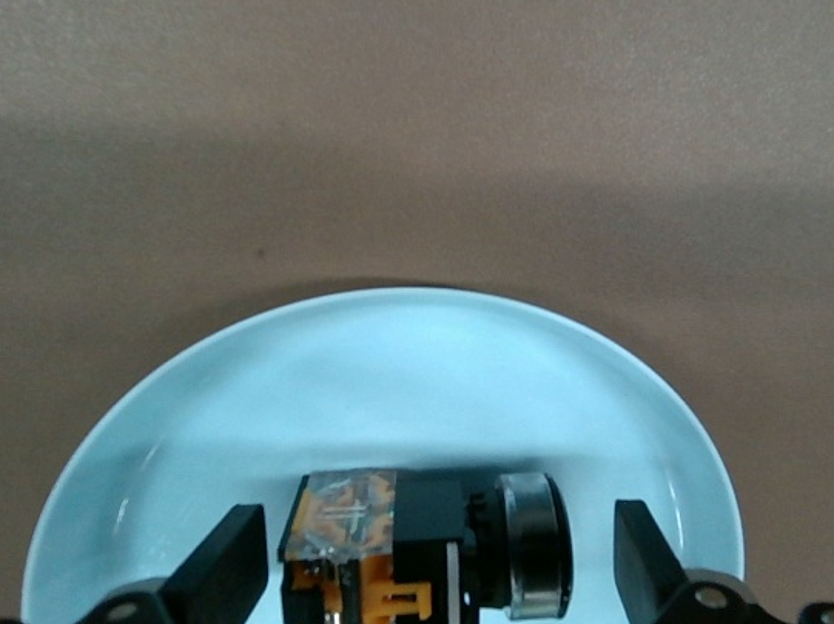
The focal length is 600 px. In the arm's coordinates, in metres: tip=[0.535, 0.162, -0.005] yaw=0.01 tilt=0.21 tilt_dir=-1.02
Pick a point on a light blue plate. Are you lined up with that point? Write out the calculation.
Light blue plate: pixel (375, 378)
Where the gripper would land: (443, 514)
Offset right in the picture: about -0.016 m
Offset up in the picture: about 0.039 m
Picture right, in the arm's axes = (cos(yaw), sin(yaw)) = (cos(0.01), sin(0.01)) = (1.000, 0.010)
Picture up, in the arm's axes = (-sin(yaw), cos(yaw)) = (-0.010, 1.000)
Move = offset right * picture right + offset up * picture up = -0.016 * (1.000, 0.010) + 0.039 * (-0.010, 1.000) = (-0.016, 0.039) m
Goal = tip + move = (0.535, 0.162) + (-0.016, 0.039) = (0.519, 0.201) m
Distance to move = sqrt((-0.016)^2 + 0.039^2) = 0.042 m
Lined up (within 0.02 m)? 0.042 >= 0.02, so no
